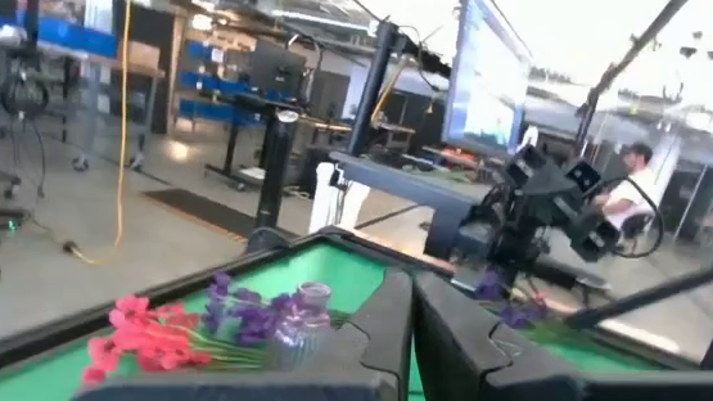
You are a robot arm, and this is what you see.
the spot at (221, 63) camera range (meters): 5.23
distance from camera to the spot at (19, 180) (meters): 2.89
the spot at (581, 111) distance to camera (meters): 5.23
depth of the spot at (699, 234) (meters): 4.43
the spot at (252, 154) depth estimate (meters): 4.97
